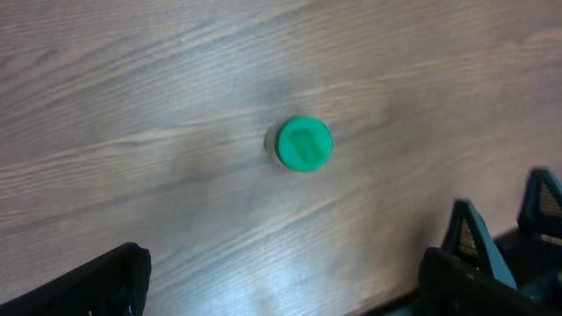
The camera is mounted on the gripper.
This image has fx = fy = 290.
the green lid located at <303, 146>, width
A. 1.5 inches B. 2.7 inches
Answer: B
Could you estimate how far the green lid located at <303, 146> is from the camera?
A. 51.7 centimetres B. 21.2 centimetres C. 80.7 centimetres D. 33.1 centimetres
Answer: D
